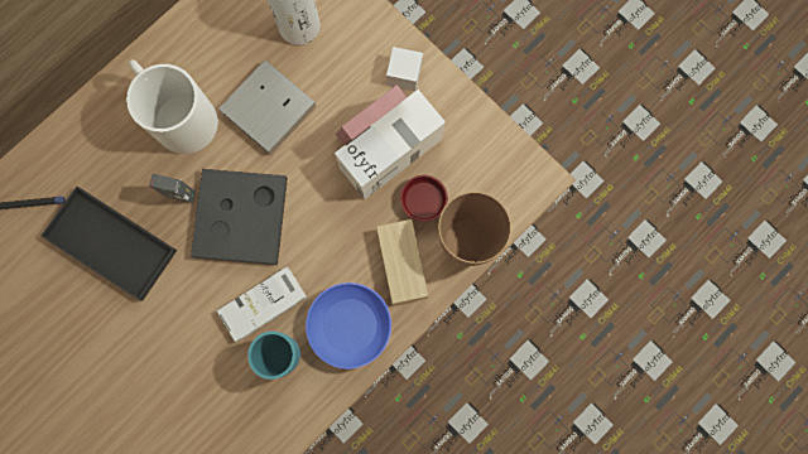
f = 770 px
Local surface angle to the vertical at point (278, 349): 90°
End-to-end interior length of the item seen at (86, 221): 0.14 meters
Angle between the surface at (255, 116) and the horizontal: 0°
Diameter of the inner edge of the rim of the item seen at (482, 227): 0.08 meters
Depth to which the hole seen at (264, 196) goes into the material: 0.01 meters
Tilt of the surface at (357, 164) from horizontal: 0°
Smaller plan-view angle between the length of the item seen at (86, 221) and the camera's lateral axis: 32°
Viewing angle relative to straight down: 9°
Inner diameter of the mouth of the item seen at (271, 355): 0.05 meters
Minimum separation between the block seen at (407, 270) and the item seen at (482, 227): 0.03 meters
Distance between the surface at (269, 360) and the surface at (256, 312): 0.06 meters
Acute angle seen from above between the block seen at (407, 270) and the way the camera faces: 13°
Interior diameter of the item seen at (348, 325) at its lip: 0.10 meters
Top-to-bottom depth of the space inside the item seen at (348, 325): 0.02 meters
